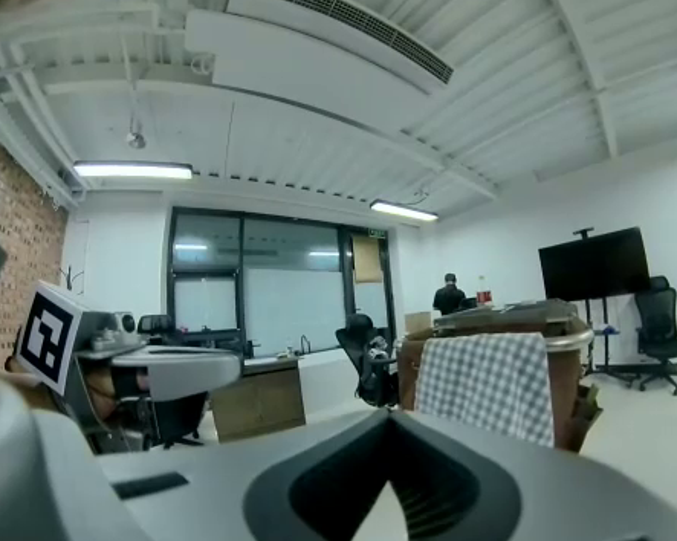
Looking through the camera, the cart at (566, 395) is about 0.8 ft away.
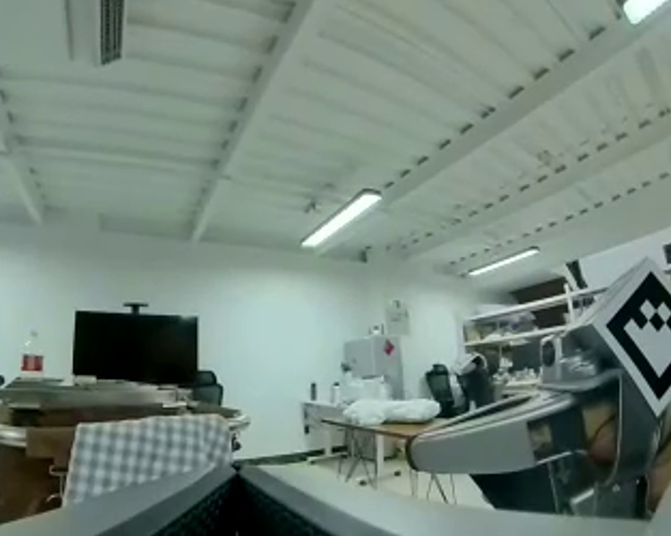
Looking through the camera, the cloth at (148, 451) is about 1.1 ft away.
